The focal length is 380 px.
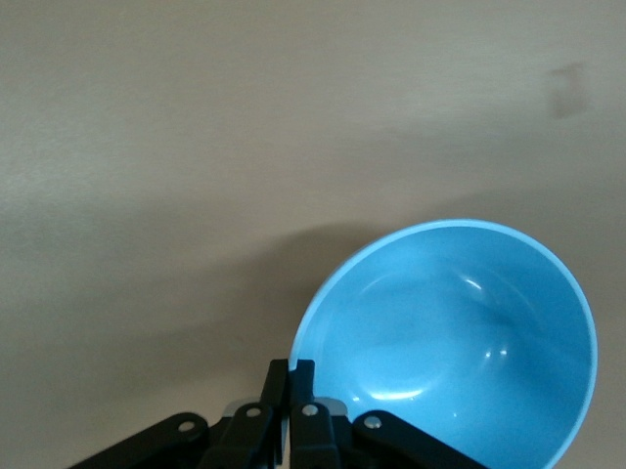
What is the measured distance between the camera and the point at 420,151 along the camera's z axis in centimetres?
22.1

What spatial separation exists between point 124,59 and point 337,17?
0.113 m

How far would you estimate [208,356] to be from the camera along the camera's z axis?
226mm

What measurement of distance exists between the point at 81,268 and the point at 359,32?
0.200m

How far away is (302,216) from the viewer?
8.59 inches

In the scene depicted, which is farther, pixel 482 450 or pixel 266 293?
pixel 266 293

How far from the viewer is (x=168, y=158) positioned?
0.667ft

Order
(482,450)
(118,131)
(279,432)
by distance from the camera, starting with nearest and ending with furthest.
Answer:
(279,432) → (482,450) → (118,131)

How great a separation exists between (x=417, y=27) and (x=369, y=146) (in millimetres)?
69

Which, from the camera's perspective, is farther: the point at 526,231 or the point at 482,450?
the point at 526,231

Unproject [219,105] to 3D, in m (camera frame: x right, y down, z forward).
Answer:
(-0.051, -0.071, 0.202)

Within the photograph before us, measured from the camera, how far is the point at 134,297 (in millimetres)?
215

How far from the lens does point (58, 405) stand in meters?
0.223

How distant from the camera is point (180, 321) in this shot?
0.723ft

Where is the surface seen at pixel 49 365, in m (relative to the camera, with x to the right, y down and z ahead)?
(-0.154, 0.074, 0.217)

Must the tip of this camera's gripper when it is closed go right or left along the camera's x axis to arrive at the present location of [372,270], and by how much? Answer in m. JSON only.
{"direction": "right", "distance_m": 0.037}

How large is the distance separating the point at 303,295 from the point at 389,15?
0.164 m

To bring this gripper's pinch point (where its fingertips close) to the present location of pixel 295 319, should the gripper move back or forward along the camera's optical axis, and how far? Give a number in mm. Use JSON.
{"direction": "forward", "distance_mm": 65}

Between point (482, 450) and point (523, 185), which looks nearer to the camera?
point (482, 450)

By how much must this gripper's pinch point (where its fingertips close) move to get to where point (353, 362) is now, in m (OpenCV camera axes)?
(0.029, 0.000, 0.024)

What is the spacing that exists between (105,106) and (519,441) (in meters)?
0.258

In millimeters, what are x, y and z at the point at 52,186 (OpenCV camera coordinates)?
(-140, -28, 199)

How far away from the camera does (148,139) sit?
0.200 m

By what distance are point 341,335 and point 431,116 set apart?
134mm

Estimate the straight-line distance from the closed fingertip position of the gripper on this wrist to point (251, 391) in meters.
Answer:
0.083

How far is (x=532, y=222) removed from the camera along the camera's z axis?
23.9cm

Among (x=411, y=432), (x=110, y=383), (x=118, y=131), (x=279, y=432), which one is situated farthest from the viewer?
(x=110, y=383)
